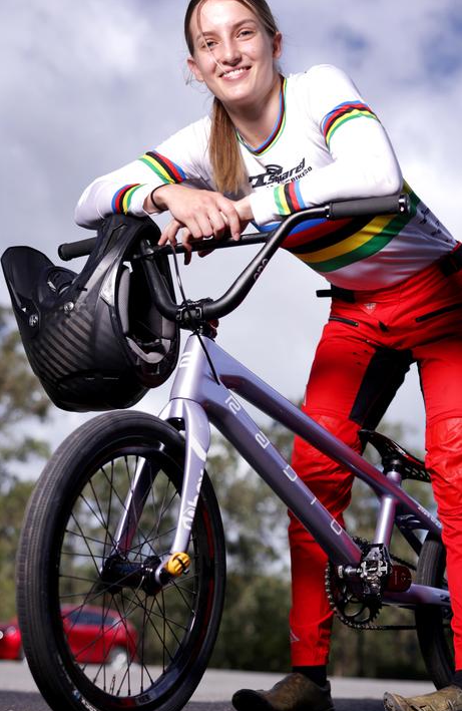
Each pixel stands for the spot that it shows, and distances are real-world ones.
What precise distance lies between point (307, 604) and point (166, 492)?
82 cm

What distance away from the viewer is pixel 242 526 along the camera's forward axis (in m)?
33.2

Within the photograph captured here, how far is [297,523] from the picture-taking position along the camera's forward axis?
10.0 ft

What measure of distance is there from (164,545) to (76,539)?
22 cm

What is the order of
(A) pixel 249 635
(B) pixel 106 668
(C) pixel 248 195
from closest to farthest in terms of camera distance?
1. (B) pixel 106 668
2. (C) pixel 248 195
3. (A) pixel 249 635

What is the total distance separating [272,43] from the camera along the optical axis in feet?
9.47

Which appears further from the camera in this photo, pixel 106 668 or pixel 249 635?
pixel 249 635

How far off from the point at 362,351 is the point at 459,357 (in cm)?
31

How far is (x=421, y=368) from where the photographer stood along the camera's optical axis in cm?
307

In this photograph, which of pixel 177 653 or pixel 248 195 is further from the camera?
pixel 248 195

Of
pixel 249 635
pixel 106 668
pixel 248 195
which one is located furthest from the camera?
pixel 249 635

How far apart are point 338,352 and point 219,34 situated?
3.27 ft

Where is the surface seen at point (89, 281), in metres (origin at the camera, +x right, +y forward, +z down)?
(-0.31, 2.29, -0.16)

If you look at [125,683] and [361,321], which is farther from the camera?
[361,321]

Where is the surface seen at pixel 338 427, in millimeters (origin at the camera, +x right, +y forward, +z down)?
(329, 3150, 221)

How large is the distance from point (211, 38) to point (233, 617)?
30.3 metres

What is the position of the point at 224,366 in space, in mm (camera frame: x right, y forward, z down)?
(-15, 2570, 28)

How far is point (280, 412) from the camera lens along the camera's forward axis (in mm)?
2778

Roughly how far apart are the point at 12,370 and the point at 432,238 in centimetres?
2741

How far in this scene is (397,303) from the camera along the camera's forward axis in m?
3.01

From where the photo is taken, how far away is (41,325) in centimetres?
232

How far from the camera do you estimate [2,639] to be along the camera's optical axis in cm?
1891

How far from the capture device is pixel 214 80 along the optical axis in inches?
110
